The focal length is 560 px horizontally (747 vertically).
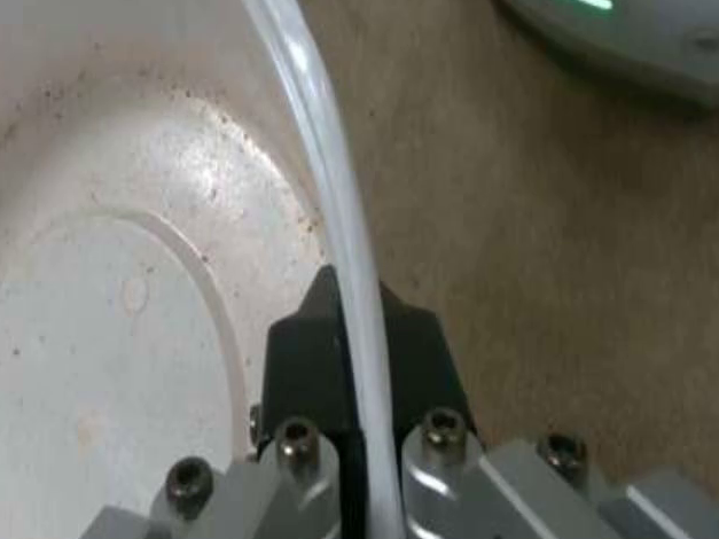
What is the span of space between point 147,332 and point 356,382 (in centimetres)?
9.9

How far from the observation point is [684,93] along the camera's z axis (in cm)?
58.8

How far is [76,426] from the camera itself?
0.567 ft

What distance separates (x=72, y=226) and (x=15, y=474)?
0.212 ft

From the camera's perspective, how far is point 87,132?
18.4 centimetres

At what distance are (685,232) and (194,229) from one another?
62.3cm

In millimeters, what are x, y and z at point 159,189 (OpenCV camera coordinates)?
(-66, -20, 178)

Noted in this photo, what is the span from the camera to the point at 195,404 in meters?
0.17

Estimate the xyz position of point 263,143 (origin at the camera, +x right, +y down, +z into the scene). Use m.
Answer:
(-0.030, -0.029, 0.171)

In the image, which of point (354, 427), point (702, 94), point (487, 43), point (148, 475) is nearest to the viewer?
point (354, 427)

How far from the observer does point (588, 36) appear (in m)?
0.57

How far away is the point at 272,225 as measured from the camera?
0.17m

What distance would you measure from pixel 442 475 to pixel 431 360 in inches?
0.83

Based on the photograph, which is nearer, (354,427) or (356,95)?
(354,427)

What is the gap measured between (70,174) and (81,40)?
35mm

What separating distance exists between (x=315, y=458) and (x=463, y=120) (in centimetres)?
70.9

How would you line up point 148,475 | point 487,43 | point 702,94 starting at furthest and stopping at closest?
1. point 487,43
2. point 702,94
3. point 148,475

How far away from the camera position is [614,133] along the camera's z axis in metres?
0.68

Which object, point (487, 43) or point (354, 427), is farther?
point (487, 43)

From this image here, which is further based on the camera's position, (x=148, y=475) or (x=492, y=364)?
(x=492, y=364)

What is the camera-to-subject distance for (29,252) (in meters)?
0.18

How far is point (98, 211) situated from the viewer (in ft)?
0.59

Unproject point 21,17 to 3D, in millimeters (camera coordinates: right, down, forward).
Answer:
(-107, -60, 166)
